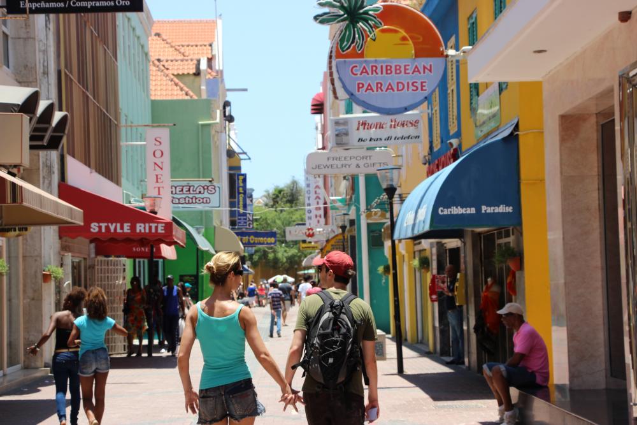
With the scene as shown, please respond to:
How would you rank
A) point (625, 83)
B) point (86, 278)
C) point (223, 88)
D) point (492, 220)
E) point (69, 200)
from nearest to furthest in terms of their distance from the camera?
1. point (625, 83)
2. point (492, 220)
3. point (69, 200)
4. point (86, 278)
5. point (223, 88)

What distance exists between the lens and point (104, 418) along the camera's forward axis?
12.6m

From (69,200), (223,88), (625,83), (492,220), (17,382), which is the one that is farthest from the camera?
(223,88)

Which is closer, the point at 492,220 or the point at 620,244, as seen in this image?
the point at 620,244

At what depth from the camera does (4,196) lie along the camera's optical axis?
34.4 feet

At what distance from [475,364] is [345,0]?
6849 millimetres

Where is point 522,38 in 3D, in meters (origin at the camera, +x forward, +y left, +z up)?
(9.57, -1.92, 1.64)

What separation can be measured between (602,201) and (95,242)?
51.5 feet

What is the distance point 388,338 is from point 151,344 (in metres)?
9.25

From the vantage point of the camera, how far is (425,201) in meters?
14.7

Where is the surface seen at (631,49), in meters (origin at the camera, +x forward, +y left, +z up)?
(8.59, -2.65, 1.38)

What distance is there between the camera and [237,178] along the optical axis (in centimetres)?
6838

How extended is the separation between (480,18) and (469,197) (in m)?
3.52

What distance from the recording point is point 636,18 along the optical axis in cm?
846

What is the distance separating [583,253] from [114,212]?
36.8ft

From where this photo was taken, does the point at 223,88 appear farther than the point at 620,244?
Yes

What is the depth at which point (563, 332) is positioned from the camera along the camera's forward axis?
11.0 m

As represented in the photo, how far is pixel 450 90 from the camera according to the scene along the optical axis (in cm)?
1888

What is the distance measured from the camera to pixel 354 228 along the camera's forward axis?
133 ft

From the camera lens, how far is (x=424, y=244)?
23219 millimetres

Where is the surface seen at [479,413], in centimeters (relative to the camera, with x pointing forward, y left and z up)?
(1232, -196, -244)

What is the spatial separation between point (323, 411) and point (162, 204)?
20.7 meters

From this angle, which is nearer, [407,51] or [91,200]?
[407,51]
